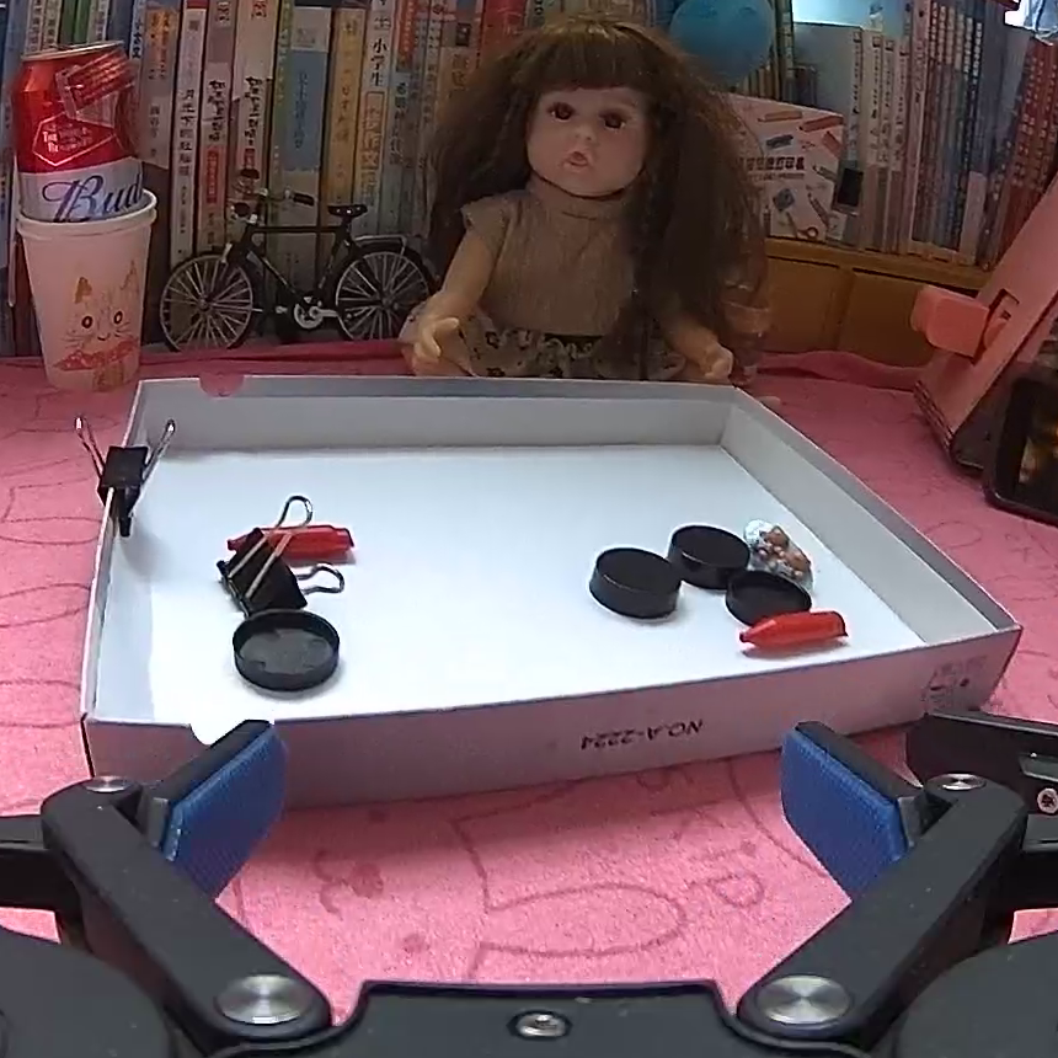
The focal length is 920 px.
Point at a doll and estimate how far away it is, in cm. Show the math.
Location: (596, 228)
Edges: (432, 194), (756, 201)
Size in pixels = sqrt((756 - 432)**2 + (201 - 194)**2) = 324 px
Physical size ~ 18.2 cm
Depth = focal length * physical size / size in pixels = 920 * 18.2 / 324 = 51.7 cm
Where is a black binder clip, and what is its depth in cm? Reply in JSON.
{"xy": [124, 473], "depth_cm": 30.3}
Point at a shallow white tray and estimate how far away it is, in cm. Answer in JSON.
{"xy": [480, 500], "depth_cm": 39.5}
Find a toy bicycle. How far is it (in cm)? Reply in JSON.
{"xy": [226, 294], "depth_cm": 51.4}
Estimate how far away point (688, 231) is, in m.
0.485
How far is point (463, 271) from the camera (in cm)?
49.6
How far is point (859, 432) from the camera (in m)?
0.557
